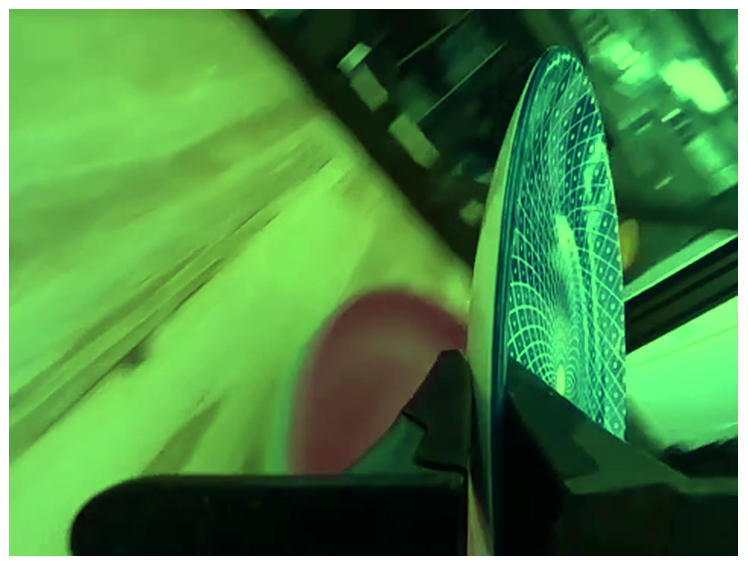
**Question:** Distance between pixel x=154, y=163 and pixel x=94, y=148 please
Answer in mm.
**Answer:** Around 25 mm

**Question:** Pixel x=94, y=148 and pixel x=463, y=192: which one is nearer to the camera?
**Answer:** Pixel x=94, y=148

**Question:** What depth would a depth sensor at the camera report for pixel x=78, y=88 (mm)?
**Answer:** Around 216 mm

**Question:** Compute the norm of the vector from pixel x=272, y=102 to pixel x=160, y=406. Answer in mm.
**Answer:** Around 256 mm

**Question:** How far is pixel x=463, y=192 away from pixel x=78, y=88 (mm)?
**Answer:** Around 309 mm

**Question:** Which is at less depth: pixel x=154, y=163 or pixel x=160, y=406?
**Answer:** Pixel x=160, y=406

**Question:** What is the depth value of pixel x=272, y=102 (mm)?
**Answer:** Around 355 mm

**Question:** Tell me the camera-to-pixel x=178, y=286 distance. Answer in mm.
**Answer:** Around 194 mm

